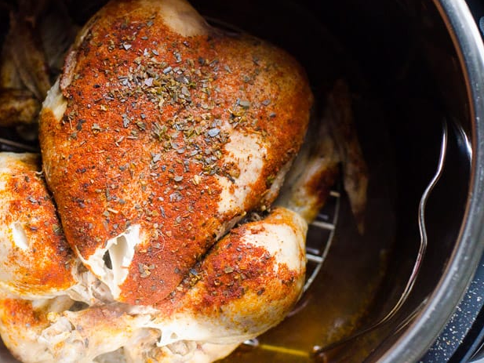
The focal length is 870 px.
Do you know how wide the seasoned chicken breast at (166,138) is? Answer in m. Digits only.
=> 0.117
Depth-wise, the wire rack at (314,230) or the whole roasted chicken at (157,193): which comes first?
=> whole roasted chicken
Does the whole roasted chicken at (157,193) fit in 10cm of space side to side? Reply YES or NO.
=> NO
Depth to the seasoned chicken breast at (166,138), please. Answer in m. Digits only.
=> 0.361
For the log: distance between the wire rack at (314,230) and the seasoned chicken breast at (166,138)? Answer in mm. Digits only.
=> 122
